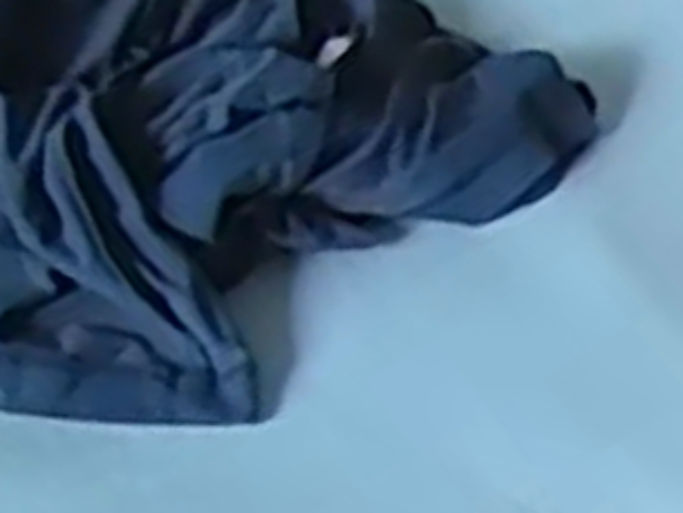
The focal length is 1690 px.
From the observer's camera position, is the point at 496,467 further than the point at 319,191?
No

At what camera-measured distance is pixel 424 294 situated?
512mm

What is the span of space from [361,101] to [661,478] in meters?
0.146

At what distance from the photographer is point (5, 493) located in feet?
1.540

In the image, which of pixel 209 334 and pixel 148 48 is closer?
pixel 209 334

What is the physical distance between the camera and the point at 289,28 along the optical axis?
1.848 feet

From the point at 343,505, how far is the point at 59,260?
0.113 metres

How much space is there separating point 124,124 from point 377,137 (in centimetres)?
7.7

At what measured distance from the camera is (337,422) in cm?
48.1

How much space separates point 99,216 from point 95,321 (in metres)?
0.034

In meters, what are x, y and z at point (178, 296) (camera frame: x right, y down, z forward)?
(-0.047, 0.012, 0.487)

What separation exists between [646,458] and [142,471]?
0.459ft

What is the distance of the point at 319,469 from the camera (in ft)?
1.548

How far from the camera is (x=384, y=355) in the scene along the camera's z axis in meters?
0.497

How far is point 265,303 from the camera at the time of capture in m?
0.507

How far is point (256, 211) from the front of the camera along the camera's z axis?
1.661 ft

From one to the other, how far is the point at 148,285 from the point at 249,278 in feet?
0.121

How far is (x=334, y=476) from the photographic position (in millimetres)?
471

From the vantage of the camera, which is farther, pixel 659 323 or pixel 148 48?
pixel 148 48

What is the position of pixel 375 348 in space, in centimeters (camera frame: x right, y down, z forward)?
(1.0, 2.7, 49.8)

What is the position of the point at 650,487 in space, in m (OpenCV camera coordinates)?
(0.083, 0.062, 0.460)
